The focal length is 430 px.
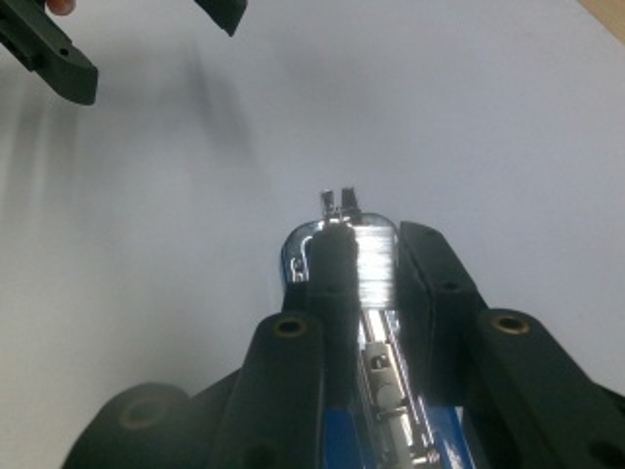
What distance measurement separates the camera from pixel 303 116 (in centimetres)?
27.0

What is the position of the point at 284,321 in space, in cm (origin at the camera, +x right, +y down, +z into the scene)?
(-0.5, 1.4, 7.1)

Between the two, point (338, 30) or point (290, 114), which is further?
point (338, 30)

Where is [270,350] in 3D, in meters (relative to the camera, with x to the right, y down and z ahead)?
(-0.006, 0.017, 0.064)

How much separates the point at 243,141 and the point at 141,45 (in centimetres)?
14.6

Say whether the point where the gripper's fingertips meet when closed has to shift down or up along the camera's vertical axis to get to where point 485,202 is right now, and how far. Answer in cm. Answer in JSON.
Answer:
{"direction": "up", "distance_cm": 2.3}

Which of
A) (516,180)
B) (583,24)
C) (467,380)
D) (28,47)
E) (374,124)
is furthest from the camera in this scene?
(583,24)

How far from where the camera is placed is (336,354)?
7.7 centimetres

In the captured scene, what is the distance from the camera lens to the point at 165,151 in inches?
10.22

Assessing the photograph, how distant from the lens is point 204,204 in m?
0.232

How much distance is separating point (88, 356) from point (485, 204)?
20.1cm

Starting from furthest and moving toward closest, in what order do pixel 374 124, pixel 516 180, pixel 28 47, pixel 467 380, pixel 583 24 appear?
1. pixel 583 24
2. pixel 374 124
3. pixel 516 180
4. pixel 28 47
5. pixel 467 380

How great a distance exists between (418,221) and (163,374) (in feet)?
0.452

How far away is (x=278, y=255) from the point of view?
0.687ft

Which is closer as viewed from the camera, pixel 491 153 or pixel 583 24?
pixel 491 153

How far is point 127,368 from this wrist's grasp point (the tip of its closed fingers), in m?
0.127

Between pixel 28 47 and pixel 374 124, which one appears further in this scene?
pixel 374 124

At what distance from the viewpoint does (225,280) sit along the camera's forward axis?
20.3 centimetres

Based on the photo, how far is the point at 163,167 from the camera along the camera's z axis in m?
0.252

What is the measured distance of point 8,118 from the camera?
0.953ft

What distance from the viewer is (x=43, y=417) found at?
0.173m

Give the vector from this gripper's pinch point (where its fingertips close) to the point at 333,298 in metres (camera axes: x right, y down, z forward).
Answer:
(-0.011, 0.005, -0.035)

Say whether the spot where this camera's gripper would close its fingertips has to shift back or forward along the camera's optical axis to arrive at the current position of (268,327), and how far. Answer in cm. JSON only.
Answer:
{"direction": "back", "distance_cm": 4.2}

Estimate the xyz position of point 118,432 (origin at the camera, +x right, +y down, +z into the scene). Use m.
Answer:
(-0.025, 0.025, 0.055)

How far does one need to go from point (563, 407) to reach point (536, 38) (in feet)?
1.089

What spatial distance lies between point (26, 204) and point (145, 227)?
2.94 inches

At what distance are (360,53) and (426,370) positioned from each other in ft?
0.913
